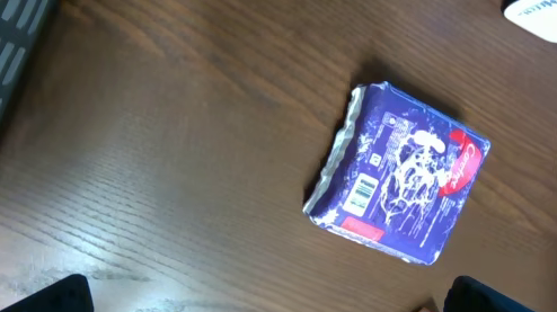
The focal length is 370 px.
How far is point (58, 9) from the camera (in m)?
0.277
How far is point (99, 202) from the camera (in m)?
0.303
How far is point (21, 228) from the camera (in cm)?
29.2
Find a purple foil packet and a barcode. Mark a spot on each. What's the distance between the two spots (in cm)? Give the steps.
Purple foil packet: at (407, 156), depth ≈ 30.0 cm
Barcode: at (360, 196), depth ≈ 29.6 cm
Difference in the image plane ≈ 5.2 cm
Depth difference = 30.0 − 29.6 = 0.4 cm
Distance = √(difference in the image plane² + depth difference²) = √(5.2² + 0.4²) = 5.2 cm
